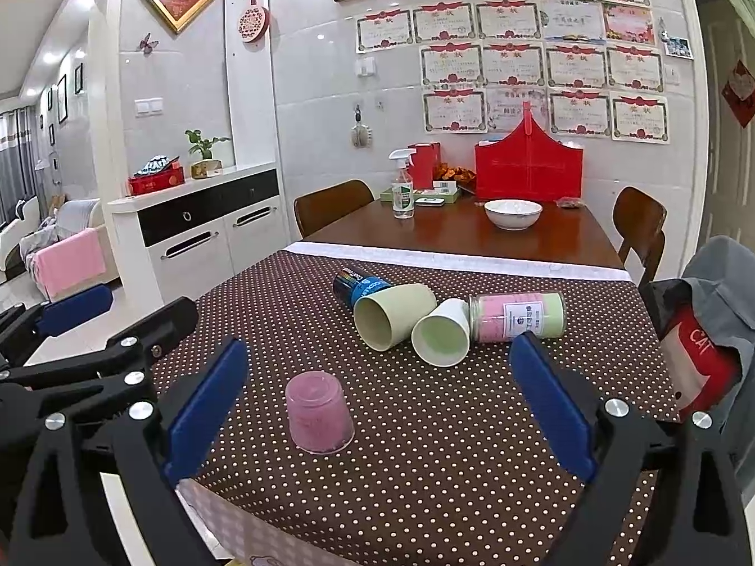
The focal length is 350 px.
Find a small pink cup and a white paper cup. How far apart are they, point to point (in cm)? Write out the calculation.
Small pink cup: at (321, 426), depth: about 30.0 cm
White paper cup: at (440, 337), depth: about 43.9 cm
Difference in the image plane: about 14.6 cm
Depth difference = 43.9 - 30.0 = 13.9 cm
Distance = sqrt(difference in the image plane^2 + depth difference^2) = sqrt(14.6^2 + 13.9^2) = 20.2 cm
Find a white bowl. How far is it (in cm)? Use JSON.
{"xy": [506, 213], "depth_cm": 88.9}
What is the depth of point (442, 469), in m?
0.278
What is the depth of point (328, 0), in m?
1.452
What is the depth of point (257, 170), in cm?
175.5
